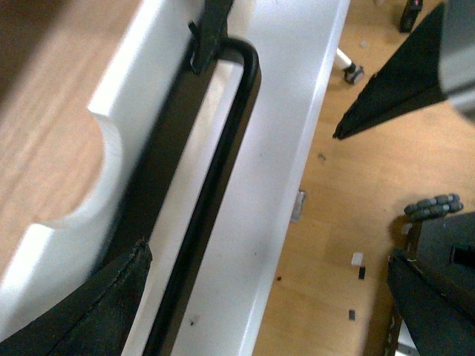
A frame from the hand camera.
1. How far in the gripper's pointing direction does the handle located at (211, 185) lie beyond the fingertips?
0.029 m
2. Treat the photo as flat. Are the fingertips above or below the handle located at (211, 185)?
below
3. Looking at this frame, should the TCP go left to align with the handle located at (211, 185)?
yes
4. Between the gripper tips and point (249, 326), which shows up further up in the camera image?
the gripper tips
